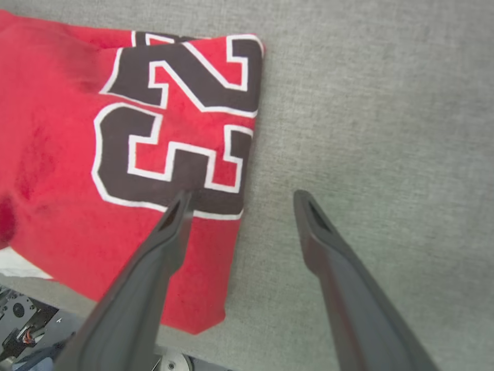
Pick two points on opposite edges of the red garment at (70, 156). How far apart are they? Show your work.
Physical size ≈ 14.1 cm
Edges: (55, 278), (87, 28)
Apparent size = sqrt((87 - 55)^2 + (278 - 28)^2) = 252 px
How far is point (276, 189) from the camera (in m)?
0.136
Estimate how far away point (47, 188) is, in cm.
11.6
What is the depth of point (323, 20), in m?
0.127
